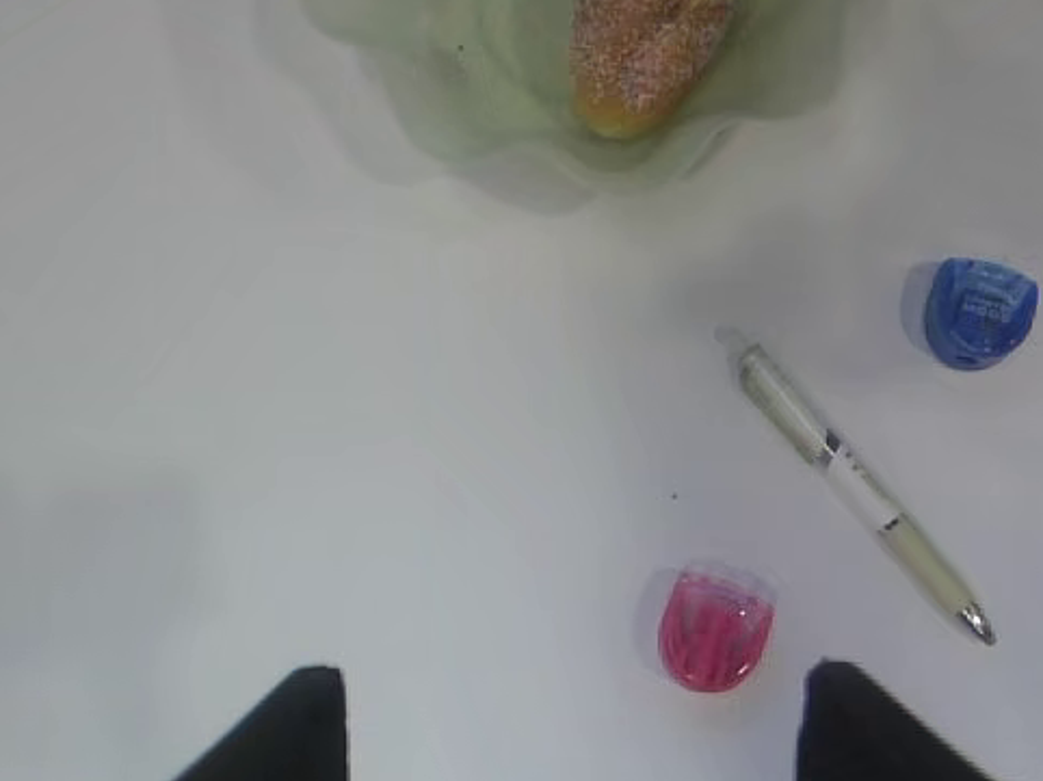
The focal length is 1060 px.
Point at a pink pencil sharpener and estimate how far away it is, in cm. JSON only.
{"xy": [717, 619], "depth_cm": 38.3}
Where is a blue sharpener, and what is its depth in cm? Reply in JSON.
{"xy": [981, 301], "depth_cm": 40.2}
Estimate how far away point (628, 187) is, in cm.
43.5
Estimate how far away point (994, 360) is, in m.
0.405
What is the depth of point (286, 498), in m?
0.411
